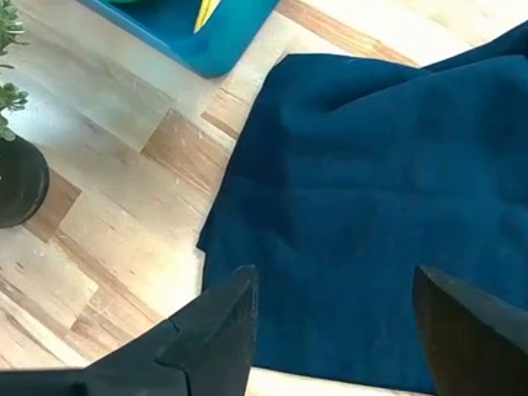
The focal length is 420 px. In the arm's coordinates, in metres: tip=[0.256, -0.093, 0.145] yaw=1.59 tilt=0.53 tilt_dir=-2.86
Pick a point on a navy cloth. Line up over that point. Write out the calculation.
Navy cloth: pixel (409, 198)
Spot straight below the gripper: (355, 277)
Gap right in the image: about 0.034 m
Gap up in the image: about 0.047 m
Image right, in the arm's axes = (cos(yaw), sin(yaw)) = (cos(1.59), sin(1.59)) = (-0.019, 1.000)
Image up, in the arm's axes = (-sin(yaw), cos(yaw)) = (-1.000, -0.019)
Move = gap right * image right + gap up * image up = 0.034 * (-0.019, 1.000) + 0.047 * (-1.000, -0.019) = (-0.048, 0.033) m
New position = tip + move = (0.256, -0.093) + (-0.048, 0.033) = (0.208, -0.060) m
Distance to move = sqrt((-0.048)^2 + 0.033^2) = 0.058 m
Lined up before moving (within 0.02 m)? 0.058 >= 0.02, so no
